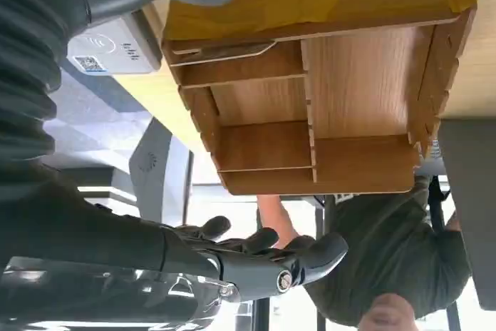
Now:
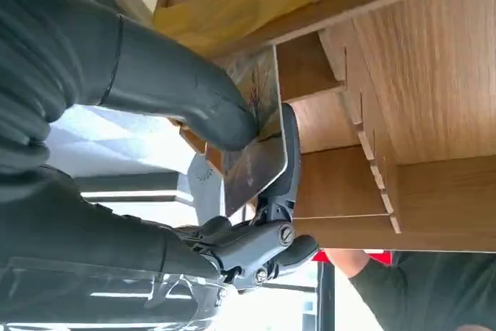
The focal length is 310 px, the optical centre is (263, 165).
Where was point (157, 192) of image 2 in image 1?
[92, 188]
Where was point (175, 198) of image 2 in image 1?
[109, 194]
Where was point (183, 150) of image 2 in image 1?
[122, 143]
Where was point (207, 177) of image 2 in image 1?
[151, 167]
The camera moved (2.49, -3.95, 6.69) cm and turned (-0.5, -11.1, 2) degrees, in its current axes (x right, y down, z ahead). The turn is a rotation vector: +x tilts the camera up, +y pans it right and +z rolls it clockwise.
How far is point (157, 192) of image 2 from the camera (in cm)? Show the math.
Same point in image 1: (92, 188)
Lens distortion: small
Corrected for the turn = (92, 188) rotated by (0.5, 11.1, -2) degrees = (164, 188)
Shift in x = 164 - 157 = 7 px, too small to triangulate
Estimated depth ≈ 333.3 cm
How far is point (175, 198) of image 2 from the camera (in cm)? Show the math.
Same point in image 1: (109, 194)
Lens distortion: small
Corrected for the turn = (109, 194) rotated by (0.5, 11.1, -2) degrees = (179, 193)
Shift in y = 193 - 198 = -5 px, too small to triangulate
Estimated depth ≈ 331.4 cm
